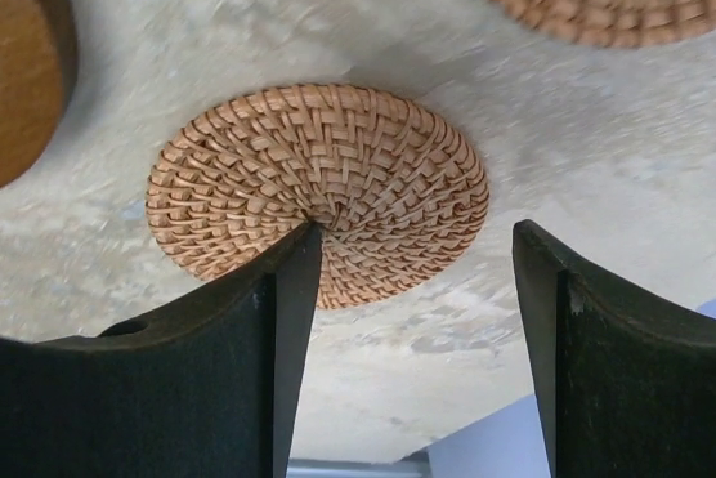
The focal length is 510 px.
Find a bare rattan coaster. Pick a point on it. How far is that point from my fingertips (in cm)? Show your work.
Where the fingertips would meet: at (416, 229), depth: about 15.0 cm
Bare rattan coaster: at (350, 159), depth: about 13.4 cm
Ahead = object depth - fingertip depth = 13.4 - 15.0 = -1.6 cm
Right of the fingertips: about -1.7 cm
Down from the fingertips: about -2.0 cm
Total distance = sqrt(ahead^2 + right^2 + down^2) = sqrt((-1.6)^2 + (-1.7)^2 + (-2.0)^2) = 3.1 cm
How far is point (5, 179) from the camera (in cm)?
11.4
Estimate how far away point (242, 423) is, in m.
0.083
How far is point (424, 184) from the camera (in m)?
0.145
